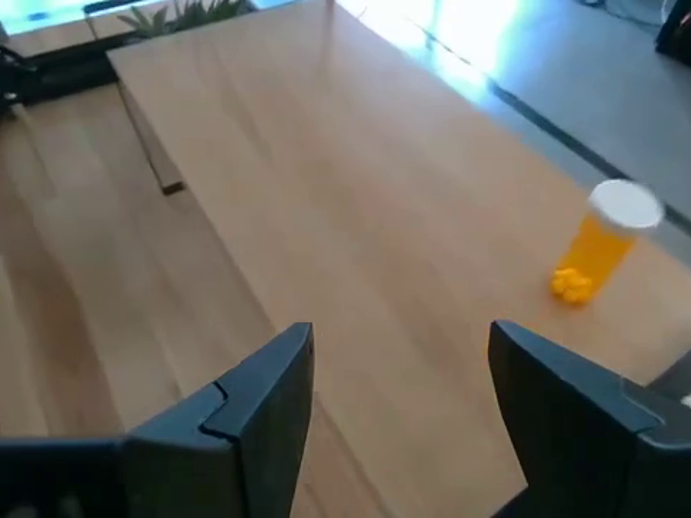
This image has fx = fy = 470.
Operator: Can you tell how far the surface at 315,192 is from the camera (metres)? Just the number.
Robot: 0.268
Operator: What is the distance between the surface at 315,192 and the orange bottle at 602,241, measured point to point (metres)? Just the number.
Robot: 0.150
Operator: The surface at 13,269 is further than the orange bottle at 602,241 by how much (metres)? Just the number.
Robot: 0.228
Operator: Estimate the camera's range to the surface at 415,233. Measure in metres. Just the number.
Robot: 0.248
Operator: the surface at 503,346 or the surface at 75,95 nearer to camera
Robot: surface at 503,346
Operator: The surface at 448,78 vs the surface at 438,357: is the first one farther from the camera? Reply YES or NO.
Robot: YES.
